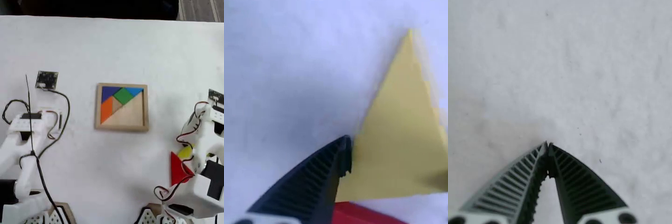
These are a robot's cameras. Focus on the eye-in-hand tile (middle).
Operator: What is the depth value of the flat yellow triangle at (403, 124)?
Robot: Somewhere near 10.5 cm.
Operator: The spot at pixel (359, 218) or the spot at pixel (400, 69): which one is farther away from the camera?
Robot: The spot at pixel (359, 218) is further.
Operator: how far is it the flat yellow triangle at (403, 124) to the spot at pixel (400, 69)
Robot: They're about 2.4 cm apart.
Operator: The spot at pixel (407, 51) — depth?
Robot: The depth is 9.4 cm.
